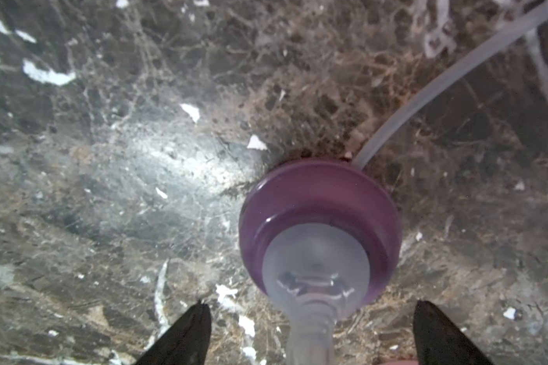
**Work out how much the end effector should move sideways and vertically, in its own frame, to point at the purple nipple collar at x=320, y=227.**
right: 0.4 cm, up: 2.9 cm

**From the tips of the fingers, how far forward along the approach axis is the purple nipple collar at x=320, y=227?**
1.1 cm

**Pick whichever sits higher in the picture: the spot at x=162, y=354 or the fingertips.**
the fingertips

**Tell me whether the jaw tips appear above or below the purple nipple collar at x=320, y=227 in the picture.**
below

